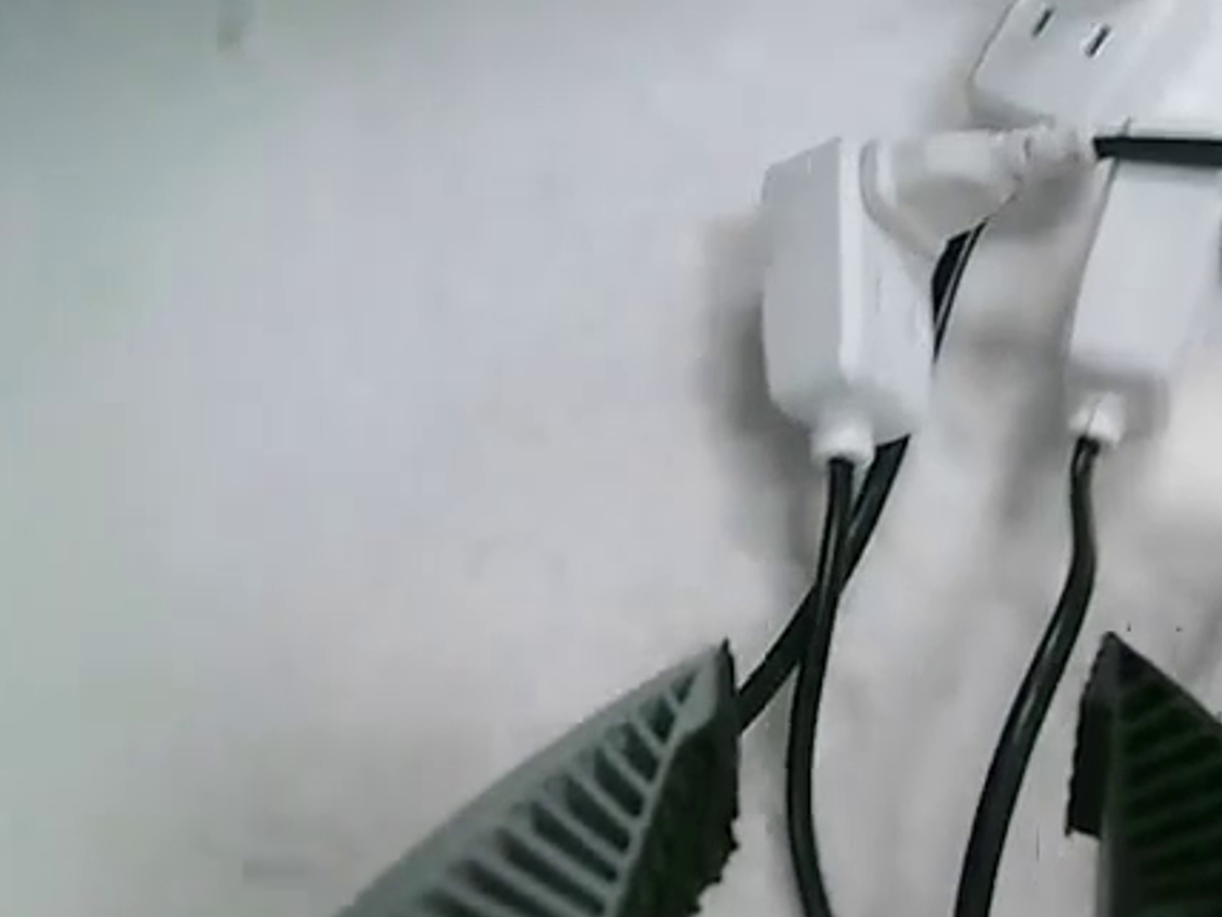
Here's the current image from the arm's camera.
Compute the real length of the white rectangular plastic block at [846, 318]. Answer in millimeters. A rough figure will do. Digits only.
48
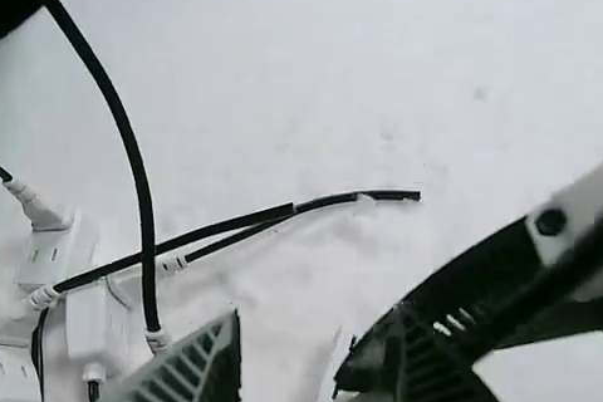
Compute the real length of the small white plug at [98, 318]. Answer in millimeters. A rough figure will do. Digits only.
44
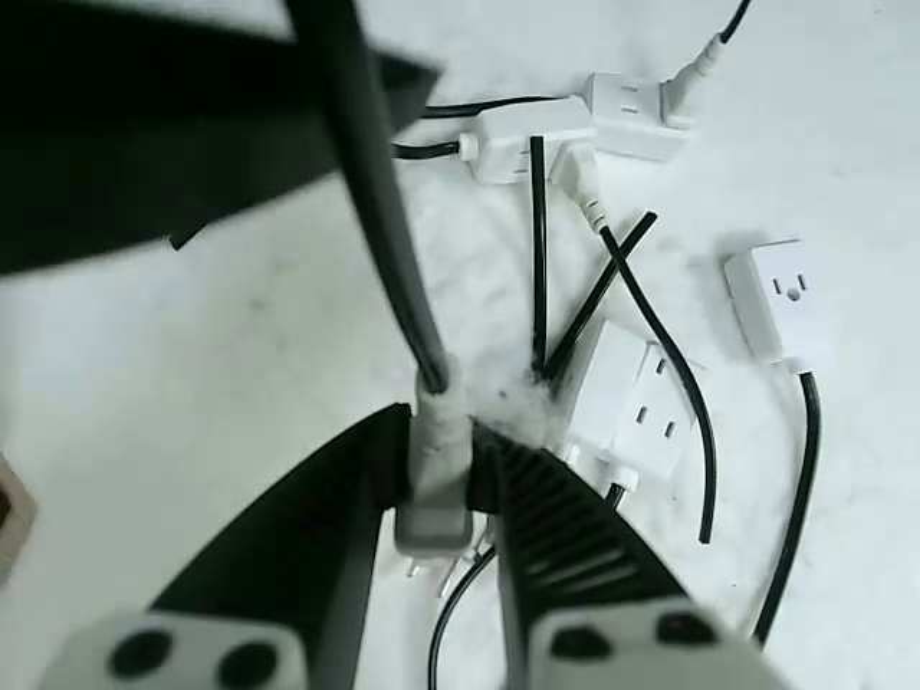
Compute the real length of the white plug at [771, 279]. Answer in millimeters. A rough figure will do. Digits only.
55
